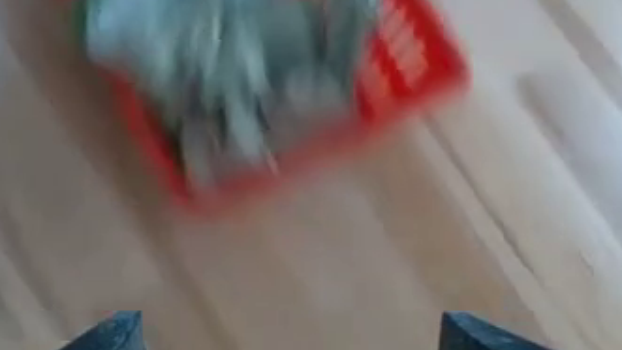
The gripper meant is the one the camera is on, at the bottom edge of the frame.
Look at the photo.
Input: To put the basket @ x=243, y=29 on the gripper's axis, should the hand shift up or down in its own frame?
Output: up
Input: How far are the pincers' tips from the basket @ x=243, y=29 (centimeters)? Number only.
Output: 13.8
